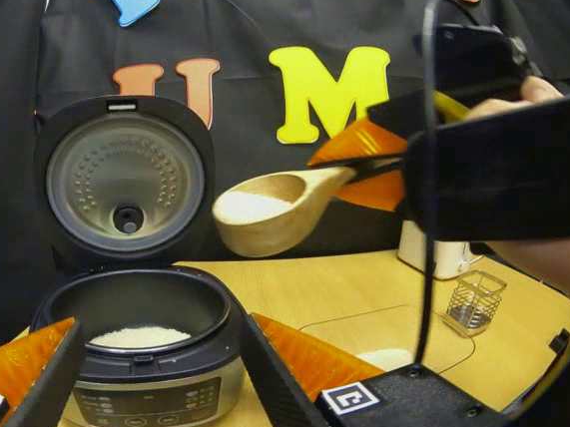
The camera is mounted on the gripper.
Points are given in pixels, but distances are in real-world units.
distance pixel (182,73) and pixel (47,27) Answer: ~518 millimeters
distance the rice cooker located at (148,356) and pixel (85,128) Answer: ~261 millimeters
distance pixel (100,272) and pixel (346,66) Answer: ~754 millimeters
